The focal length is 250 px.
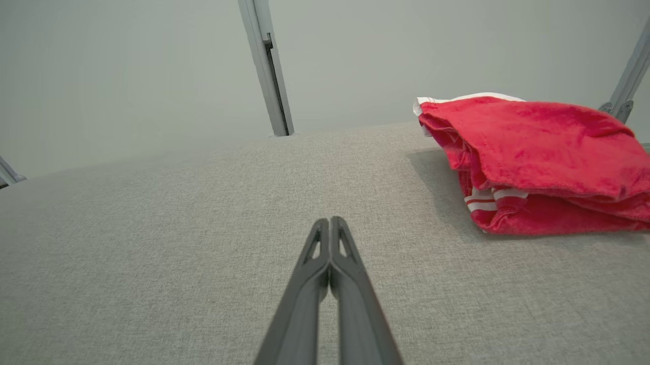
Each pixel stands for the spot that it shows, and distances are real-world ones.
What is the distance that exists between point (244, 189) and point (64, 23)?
31.63 inches

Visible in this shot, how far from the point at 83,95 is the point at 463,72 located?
1.099 m

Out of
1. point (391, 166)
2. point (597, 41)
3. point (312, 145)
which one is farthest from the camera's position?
point (597, 41)

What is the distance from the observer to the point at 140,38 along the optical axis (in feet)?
2.074

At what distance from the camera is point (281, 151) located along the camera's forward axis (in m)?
0.380

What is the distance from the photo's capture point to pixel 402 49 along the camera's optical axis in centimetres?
65.1

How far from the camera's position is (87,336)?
6.64 inches

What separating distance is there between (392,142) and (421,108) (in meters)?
0.092

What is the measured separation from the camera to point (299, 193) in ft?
0.895

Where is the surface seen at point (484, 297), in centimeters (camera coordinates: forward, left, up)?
(16.0, -10.3, -6.2)

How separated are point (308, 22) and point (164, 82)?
0.434 metres

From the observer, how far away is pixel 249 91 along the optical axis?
28.08 inches

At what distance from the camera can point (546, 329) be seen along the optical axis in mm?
139

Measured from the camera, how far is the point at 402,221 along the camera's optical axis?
0.220m

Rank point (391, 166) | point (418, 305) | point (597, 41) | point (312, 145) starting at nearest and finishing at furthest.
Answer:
1. point (418, 305)
2. point (391, 166)
3. point (312, 145)
4. point (597, 41)

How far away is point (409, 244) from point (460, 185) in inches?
3.69

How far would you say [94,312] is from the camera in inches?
7.26

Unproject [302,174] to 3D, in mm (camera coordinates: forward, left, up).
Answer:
(307, 28, 35)

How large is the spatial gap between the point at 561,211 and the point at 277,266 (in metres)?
0.226

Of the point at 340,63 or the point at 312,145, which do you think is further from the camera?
the point at 340,63

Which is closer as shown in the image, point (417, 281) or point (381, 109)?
point (417, 281)

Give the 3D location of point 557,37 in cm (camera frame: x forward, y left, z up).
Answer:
(61.8, -60.5, 43.1)

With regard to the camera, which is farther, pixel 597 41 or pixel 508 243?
pixel 597 41
